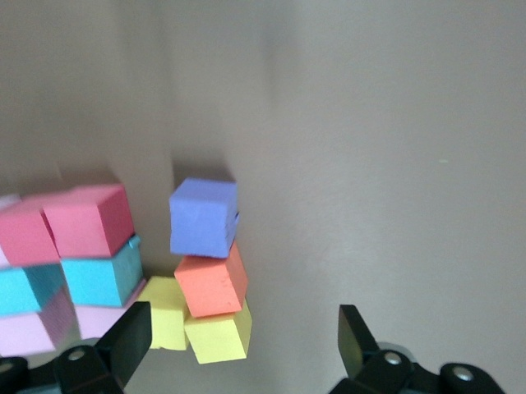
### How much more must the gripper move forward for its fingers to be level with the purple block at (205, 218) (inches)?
Around 5.8 in to go.

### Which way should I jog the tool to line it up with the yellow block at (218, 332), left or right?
Left for the yellow block at (218, 332).

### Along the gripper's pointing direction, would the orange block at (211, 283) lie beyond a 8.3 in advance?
no

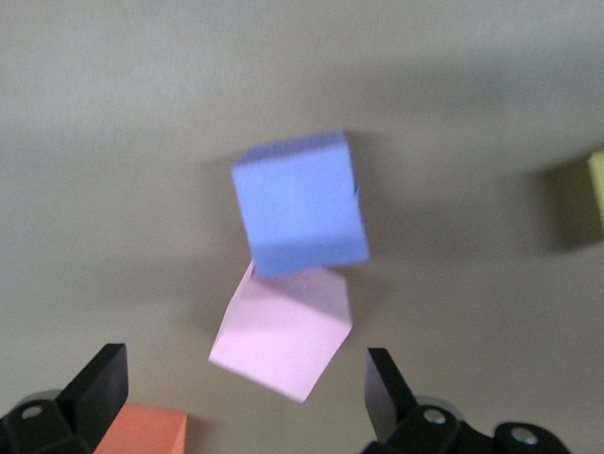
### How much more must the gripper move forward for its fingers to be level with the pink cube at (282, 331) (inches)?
Around 2.5 in to go.

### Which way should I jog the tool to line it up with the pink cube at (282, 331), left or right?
Right for the pink cube at (282, 331).

